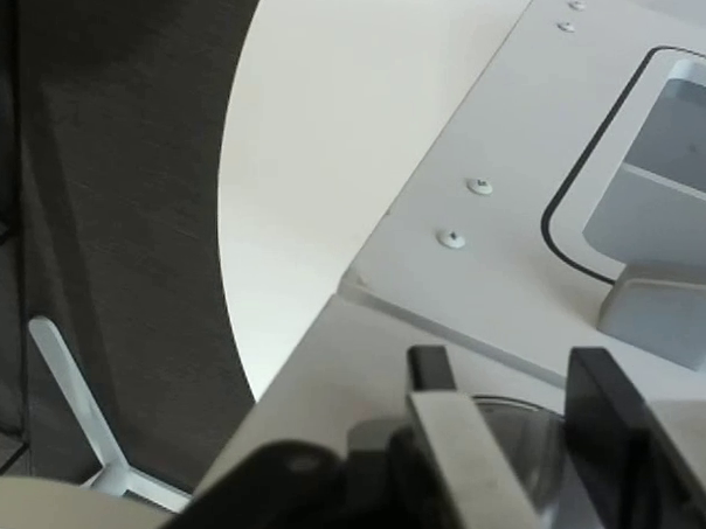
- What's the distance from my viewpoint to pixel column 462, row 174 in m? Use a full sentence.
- Pixel column 462, row 174 has a depth from the camera of 0.26 m.
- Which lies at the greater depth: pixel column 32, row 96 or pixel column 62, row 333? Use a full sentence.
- Of pixel column 32, row 96 and pixel column 62, row 333, the more distant from the viewpoint is pixel column 62, row 333.
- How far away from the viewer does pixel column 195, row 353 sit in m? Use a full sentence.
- The z-distance from the camera to pixel column 195, row 353 is 1.93 m.
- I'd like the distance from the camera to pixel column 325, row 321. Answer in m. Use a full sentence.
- The picture puts pixel column 325, row 321 at a depth of 0.20 m.
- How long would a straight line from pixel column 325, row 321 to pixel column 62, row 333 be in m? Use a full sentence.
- The direct distance between pixel column 325, row 321 and pixel column 62, row 333 works out to 2.00 m.
